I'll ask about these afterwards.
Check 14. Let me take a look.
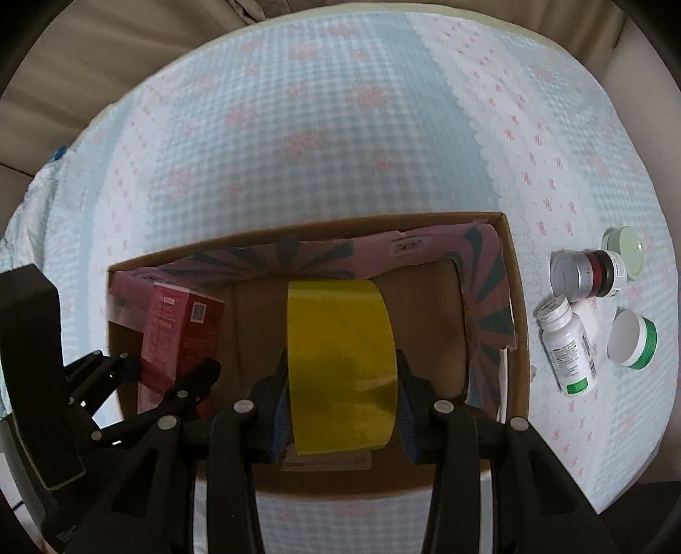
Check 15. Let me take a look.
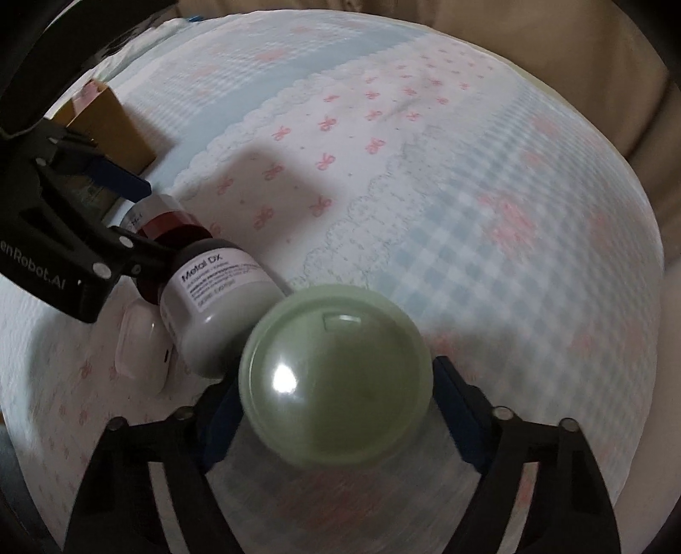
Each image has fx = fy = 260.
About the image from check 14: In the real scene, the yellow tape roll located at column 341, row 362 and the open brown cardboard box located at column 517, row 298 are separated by 4 inches, point to point.
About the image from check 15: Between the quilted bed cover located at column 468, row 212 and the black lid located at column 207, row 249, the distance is 6 inches.
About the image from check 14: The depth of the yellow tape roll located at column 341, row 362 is 4 inches.
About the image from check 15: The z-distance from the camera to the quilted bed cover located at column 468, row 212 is 6 inches.
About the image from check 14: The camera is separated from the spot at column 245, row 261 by 7 inches.
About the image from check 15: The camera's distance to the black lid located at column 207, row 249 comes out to 4 inches.
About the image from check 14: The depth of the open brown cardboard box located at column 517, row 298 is 5 inches.
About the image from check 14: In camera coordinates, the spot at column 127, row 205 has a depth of 11 inches.
